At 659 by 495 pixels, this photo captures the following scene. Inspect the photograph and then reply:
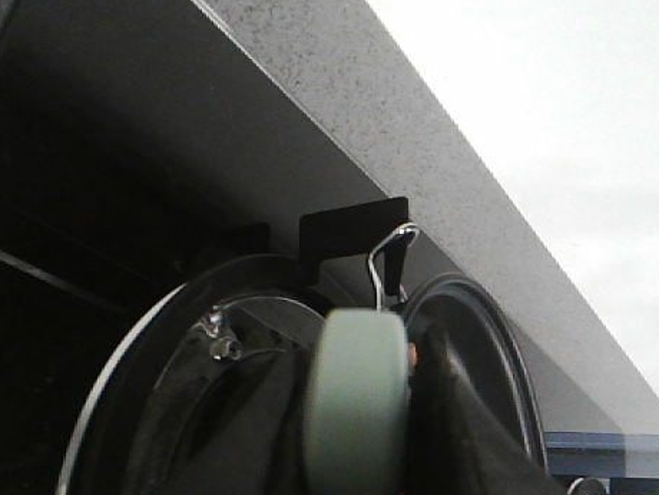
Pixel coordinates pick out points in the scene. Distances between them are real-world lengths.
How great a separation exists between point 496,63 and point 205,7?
0.655ft

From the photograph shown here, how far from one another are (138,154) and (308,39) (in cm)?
13.3

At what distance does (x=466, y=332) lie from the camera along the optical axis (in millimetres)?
286

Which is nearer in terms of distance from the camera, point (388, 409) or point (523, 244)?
point (388, 409)

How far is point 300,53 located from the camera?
336 mm

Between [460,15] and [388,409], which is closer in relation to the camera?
[388,409]

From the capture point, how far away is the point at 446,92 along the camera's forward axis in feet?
1.480

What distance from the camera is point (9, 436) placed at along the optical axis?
194 millimetres

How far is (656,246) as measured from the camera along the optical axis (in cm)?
58.4

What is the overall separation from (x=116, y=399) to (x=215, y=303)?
53 millimetres

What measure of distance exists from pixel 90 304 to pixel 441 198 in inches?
10.80

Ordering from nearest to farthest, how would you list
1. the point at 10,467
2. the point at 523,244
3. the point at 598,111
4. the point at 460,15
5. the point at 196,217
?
the point at 10,467, the point at 196,217, the point at 460,15, the point at 598,111, the point at 523,244

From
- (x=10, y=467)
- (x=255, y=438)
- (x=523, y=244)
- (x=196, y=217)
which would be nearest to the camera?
(x=255, y=438)

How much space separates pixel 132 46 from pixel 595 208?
0.410 metres

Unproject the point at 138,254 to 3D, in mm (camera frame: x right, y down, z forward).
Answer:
(-63, 2, 239)

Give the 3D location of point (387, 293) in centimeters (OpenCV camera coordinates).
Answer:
(2.1, 1.7, 25.6)

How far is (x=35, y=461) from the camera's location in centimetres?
19.9

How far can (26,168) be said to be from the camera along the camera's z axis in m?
0.209

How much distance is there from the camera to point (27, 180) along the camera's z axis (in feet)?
0.686

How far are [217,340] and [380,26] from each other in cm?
23.6

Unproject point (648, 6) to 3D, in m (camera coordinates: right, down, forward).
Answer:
(0.164, -0.123, 0.355)

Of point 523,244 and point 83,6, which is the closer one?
point 83,6

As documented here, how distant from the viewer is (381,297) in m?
0.255
